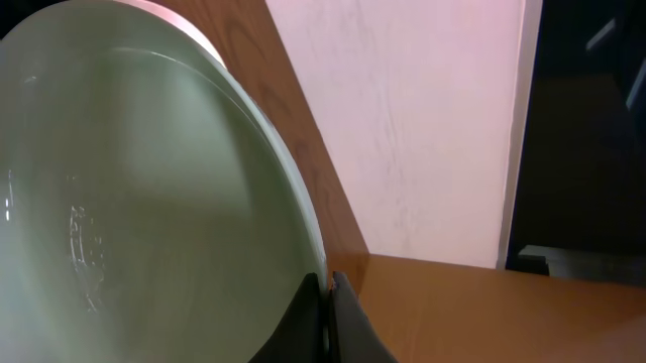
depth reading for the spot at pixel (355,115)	23.1 inches.
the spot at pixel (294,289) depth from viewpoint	4.6 inches.
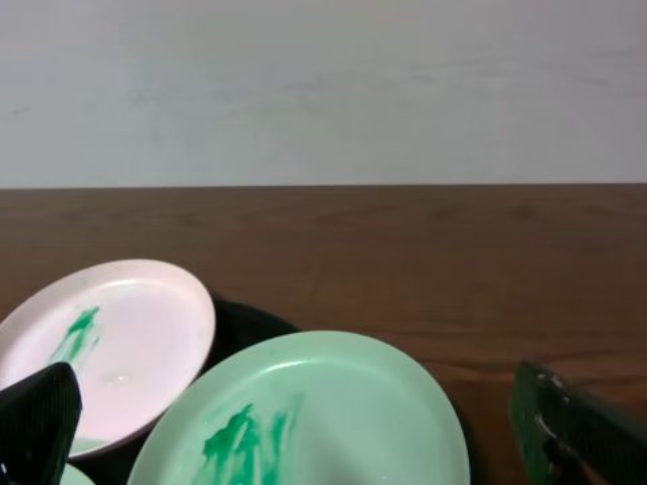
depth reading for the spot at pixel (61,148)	25.9 inches.
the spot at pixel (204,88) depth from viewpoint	22.4 inches.
